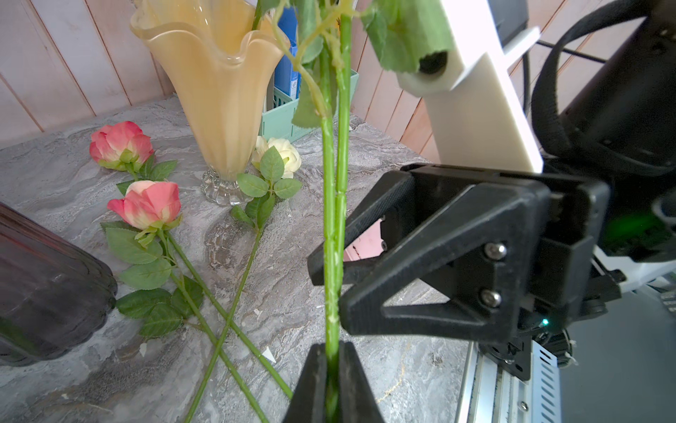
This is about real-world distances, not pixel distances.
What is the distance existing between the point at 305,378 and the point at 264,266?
277 mm

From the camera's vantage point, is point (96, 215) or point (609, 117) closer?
point (609, 117)

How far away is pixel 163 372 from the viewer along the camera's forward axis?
0.800 ft

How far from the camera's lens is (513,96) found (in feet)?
0.318

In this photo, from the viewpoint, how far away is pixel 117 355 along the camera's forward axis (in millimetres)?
243

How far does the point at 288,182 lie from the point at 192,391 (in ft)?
0.917

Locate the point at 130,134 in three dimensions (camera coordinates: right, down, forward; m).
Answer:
(-0.291, -0.111, 0.342)

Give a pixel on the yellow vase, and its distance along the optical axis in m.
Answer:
[219,91], 0.233 m

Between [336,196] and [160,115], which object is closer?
[336,196]

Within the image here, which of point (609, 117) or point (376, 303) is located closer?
point (376, 303)

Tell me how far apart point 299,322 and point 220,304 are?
101mm

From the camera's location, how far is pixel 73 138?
384 mm

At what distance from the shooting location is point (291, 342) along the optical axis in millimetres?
287

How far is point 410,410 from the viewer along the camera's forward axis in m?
0.276

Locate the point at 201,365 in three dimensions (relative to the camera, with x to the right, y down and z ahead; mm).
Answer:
(-140, 150, 254)

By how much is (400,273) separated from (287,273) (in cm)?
26.9

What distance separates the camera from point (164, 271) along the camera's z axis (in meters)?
0.280

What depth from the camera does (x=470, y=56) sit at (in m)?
0.089
